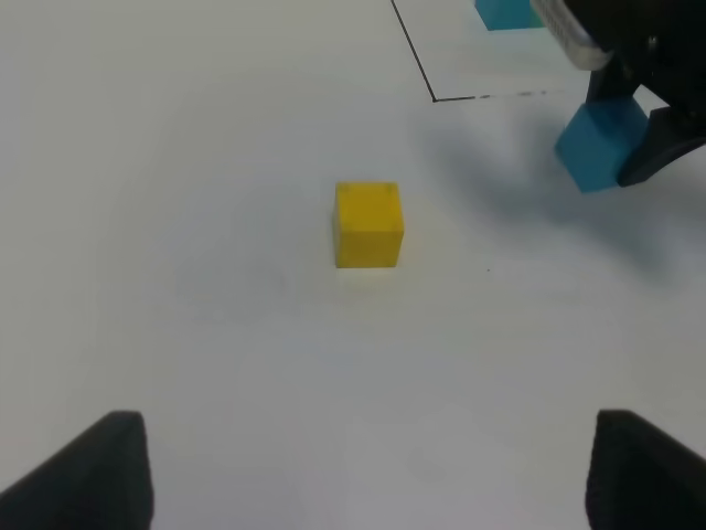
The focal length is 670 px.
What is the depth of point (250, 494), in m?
0.349
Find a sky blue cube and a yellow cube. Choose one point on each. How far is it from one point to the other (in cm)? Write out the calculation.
Sky blue cube: at (607, 129), depth ≈ 40.2 cm
Yellow cube: at (368, 225), depth ≈ 41.1 cm
Difference across the image ≈ 15.3 cm
Depth difference = 41.1 - 40.2 = 0.9 cm
Total distance = √(difference across the image² + depth difference²) = √(15.3² + 0.9²) = 15.3 cm
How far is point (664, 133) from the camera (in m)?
0.362
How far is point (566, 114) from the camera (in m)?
0.549
